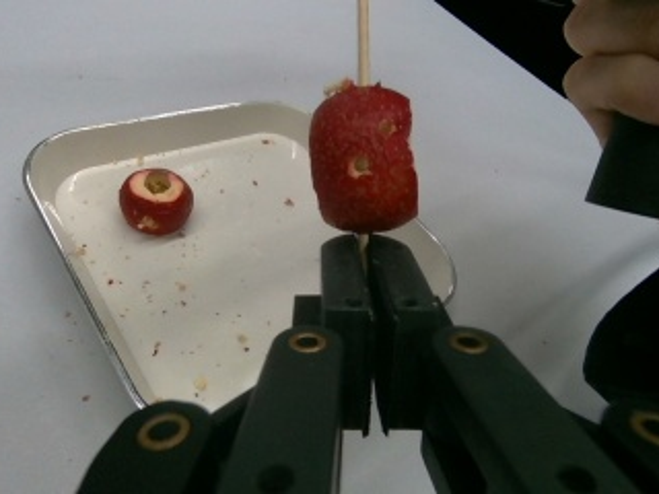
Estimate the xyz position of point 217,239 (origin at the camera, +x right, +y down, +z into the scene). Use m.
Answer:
(-0.050, -0.003, 0.197)

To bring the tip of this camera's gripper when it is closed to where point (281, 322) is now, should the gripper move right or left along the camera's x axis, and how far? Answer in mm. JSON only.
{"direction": "left", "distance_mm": 26}

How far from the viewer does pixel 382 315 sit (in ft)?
0.264

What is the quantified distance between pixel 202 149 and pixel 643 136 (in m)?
0.188

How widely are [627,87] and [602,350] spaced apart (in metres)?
0.103

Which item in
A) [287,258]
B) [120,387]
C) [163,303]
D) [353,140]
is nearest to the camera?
[353,140]

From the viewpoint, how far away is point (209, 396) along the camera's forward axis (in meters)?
0.152

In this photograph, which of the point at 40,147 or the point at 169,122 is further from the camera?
the point at 169,122

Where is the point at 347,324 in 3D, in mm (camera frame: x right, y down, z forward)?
(3, 13, 76)

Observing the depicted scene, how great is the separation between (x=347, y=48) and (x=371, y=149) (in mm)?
325

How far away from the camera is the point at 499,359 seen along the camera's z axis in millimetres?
66

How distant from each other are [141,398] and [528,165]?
0.311 m

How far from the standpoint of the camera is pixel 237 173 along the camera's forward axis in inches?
8.98

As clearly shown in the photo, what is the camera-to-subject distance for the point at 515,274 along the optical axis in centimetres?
25.2

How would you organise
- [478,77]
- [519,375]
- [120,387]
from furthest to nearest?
[478,77], [120,387], [519,375]

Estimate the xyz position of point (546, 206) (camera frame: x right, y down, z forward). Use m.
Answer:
(0.148, -0.027, 0.308)

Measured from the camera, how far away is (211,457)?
56mm

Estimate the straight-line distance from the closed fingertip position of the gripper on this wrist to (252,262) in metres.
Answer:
0.090

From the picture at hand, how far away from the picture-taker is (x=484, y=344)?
6.9 centimetres

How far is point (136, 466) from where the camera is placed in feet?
0.166

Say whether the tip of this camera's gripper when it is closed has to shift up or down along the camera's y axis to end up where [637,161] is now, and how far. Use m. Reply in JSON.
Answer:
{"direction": "up", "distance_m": 0.035}

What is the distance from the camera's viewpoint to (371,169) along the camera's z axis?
86 millimetres

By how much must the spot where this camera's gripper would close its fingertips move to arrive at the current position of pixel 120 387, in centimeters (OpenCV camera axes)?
(-7.6, 4.0, 3.3)

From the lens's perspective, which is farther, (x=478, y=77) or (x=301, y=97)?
(x=478, y=77)

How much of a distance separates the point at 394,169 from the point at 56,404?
129 mm

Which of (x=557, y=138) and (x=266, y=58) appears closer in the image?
(x=266, y=58)

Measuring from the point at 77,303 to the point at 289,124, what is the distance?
0.494ft
